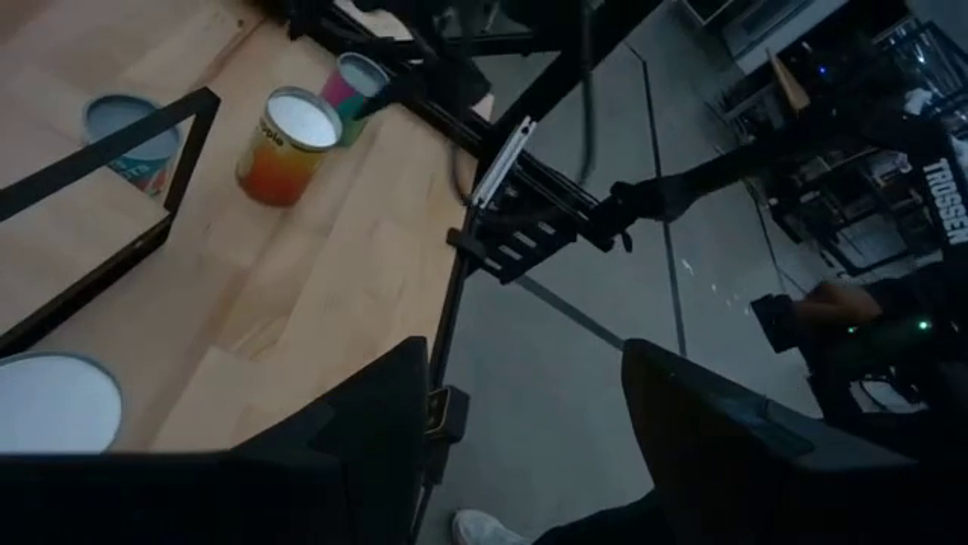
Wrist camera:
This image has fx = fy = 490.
<question>Tap the orange-red can at (300, 127) on its side farthest from the teal-sided can at (112, 111). Does it scoot left or right as the camera sees it? Answer in JSON.</question>
<answer>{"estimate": "left"}</answer>
<question>If the aim is to nudge the orange-red can at (300, 127) so it ends up nearer the teal-sided can at (112, 111), should the gripper contact the orange-red can at (300, 127) on its right or left side from the camera's perspective? Answer in JSON.</question>
<answer>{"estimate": "right"}</answer>
